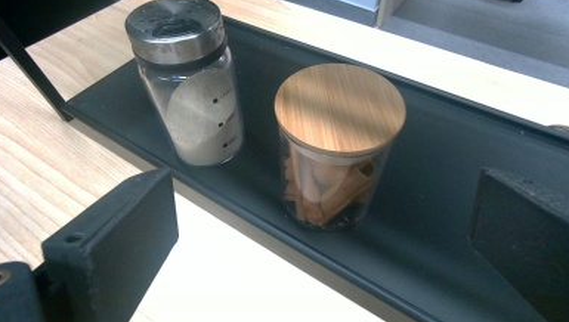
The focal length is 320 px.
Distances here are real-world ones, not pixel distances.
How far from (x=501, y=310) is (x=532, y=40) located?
1655mm

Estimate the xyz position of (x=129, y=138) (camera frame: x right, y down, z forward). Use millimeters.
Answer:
(-124, -18, 260)

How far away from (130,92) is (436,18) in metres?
1.611

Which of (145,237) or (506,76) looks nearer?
(145,237)

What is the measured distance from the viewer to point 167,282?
20.2 cm

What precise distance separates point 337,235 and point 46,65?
349 mm

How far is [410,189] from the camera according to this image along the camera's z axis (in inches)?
9.02

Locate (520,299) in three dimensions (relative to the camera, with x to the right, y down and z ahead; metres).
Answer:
(0.137, 0.080, 0.182)

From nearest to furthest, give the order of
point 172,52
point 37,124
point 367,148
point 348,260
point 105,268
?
point 105,268
point 367,148
point 172,52
point 348,260
point 37,124

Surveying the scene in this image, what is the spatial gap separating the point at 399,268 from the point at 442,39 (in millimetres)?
1481

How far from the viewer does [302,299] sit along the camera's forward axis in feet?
0.634

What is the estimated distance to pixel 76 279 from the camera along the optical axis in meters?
0.059

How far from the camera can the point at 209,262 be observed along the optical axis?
21.0 centimetres

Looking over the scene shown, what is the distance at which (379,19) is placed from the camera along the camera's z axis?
1425 millimetres

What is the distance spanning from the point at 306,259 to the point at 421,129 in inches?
5.77

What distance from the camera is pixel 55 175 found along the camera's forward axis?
255mm

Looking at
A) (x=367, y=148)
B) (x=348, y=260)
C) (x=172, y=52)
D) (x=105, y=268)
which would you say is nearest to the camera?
(x=105, y=268)

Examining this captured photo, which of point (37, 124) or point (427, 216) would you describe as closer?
point (427, 216)

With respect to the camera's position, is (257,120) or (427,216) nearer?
(427,216)

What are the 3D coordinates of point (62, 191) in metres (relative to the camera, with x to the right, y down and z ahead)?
(-0.167, 0.023, 0.246)

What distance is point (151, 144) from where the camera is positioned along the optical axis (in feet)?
0.843

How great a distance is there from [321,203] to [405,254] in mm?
67

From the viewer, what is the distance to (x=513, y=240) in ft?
0.252
